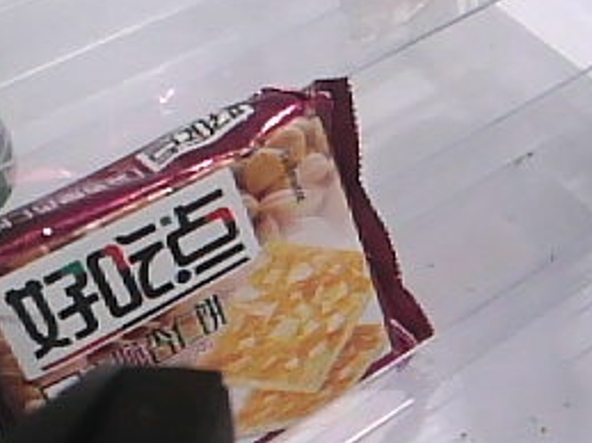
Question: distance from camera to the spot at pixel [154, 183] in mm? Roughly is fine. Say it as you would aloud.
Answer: Three hundred forty-nine millimetres

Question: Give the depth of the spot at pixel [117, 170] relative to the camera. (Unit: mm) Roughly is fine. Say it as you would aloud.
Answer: Three hundred sixty-two millimetres

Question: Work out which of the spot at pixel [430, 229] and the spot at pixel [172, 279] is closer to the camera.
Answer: The spot at pixel [172, 279]

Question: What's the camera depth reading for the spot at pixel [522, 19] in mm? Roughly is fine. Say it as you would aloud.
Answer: Five hundred seventy-nine millimetres

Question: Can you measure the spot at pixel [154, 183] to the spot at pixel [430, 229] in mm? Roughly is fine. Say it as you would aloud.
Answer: One hundred seventy-five millimetres

